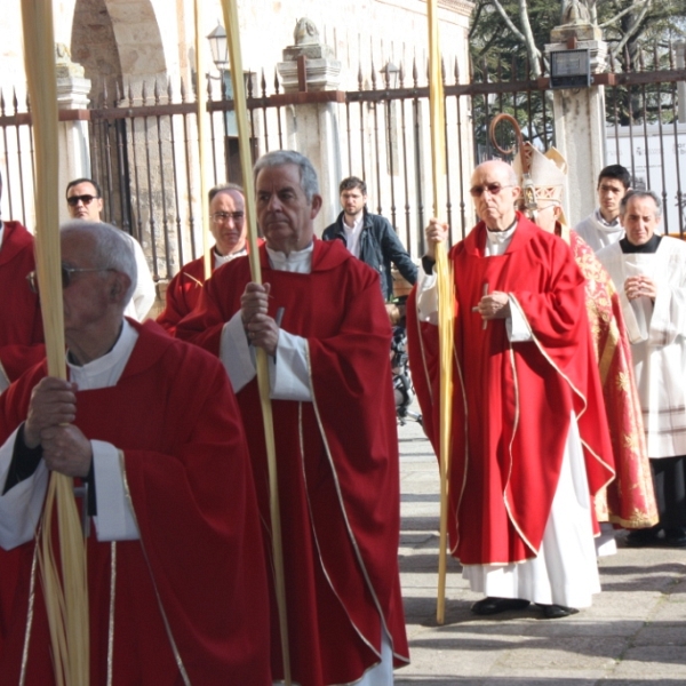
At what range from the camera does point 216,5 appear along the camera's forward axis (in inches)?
1166

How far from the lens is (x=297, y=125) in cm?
2028

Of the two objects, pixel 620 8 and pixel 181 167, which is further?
pixel 620 8

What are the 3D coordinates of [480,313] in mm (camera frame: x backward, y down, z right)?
(-9710, -122, 575)

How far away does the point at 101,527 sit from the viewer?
535cm

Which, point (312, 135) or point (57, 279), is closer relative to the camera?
point (57, 279)

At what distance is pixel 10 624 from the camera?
5519 mm

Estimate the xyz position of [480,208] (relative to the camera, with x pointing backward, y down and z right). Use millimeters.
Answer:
(-9968, -576, 590)

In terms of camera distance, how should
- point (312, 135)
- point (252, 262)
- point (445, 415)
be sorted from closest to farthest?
point (252, 262)
point (445, 415)
point (312, 135)

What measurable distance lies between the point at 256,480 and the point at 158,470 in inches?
85.5

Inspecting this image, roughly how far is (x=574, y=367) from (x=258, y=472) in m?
2.81

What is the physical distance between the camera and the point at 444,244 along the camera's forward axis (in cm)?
939

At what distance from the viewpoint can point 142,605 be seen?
5402 mm

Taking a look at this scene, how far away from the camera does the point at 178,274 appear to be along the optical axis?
975cm

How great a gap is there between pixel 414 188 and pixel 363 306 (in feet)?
105

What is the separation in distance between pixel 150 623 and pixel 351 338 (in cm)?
214

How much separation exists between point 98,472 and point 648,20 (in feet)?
160

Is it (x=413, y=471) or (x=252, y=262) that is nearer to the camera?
(x=252, y=262)

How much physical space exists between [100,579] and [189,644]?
263mm

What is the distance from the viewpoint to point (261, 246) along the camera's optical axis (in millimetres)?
8034

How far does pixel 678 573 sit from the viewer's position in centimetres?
1093

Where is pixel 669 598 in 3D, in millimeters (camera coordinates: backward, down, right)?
(-10128, 1112, 1421)

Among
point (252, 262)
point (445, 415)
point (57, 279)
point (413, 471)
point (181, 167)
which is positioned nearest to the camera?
point (57, 279)
